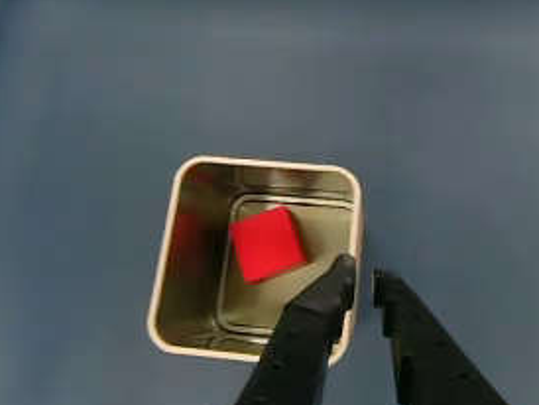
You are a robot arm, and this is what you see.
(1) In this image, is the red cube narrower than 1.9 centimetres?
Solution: no
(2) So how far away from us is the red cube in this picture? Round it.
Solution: 25 centimetres
